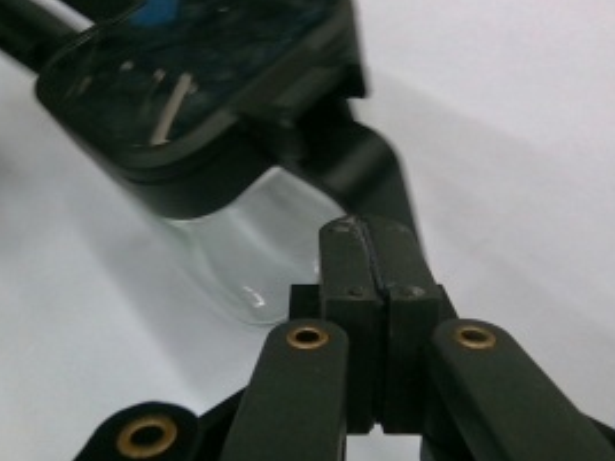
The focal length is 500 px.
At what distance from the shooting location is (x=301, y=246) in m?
0.192

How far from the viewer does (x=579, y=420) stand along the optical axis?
0.055 metres

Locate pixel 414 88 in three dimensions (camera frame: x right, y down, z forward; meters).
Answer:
(0.050, -0.066, 0.230)

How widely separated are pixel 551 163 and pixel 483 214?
35 mm

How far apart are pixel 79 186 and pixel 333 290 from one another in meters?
0.208

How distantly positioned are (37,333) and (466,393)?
0.191 meters

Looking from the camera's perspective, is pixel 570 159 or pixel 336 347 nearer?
pixel 336 347

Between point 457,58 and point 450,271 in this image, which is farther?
point 457,58

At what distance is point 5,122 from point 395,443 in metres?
0.286

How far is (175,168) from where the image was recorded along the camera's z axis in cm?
10.8

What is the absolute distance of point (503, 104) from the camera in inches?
8.27

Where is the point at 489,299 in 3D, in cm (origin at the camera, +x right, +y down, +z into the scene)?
(6.0, 2.3, 16.2)

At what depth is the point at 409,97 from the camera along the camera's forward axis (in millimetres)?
227

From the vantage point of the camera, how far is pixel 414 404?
0.259 feet

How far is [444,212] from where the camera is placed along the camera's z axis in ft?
0.610

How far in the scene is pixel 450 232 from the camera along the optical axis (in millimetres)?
180

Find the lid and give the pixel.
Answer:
(191, 51)

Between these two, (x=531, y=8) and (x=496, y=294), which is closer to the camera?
(x=496, y=294)
